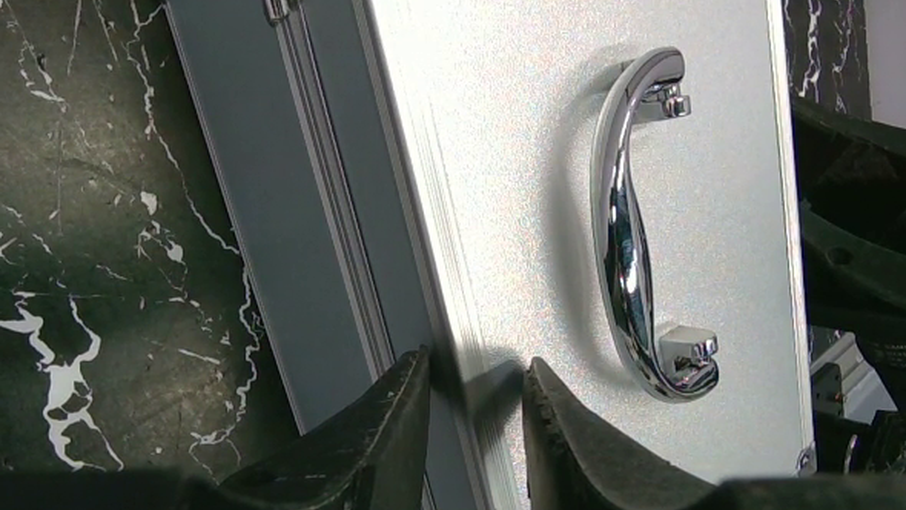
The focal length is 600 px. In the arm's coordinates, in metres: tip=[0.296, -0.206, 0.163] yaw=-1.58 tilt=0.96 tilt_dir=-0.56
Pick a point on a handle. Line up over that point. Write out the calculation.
Handle: at (673, 364)
Where the gripper would land: (472, 367)
Offset right in the picture ≈ 0.061 m
Offset up in the picture ≈ -0.004 m
Picture right, in the arm's axes = (cos(yaw), sin(yaw)) = (cos(-1.58), sin(-1.58)) = (-0.009, -1.000)
Picture up, in the arm's axes = (-sin(yaw), cos(yaw)) = (1.000, -0.009)
Move = offset right × picture right + offset up × picture up = 0.061 × (-0.009, -1.000) + (-0.004) × (1.000, -0.009) = (-0.005, -0.061) m
Target = tip + move = (0.296, -0.206) + (-0.005, -0.061) = (0.291, -0.267) m
Distance to move = √((-0.005)² + (-0.061)²) = 0.061 m
Lined up before moving (within 0.02 m)? 0.061 ≥ 0.02, so no
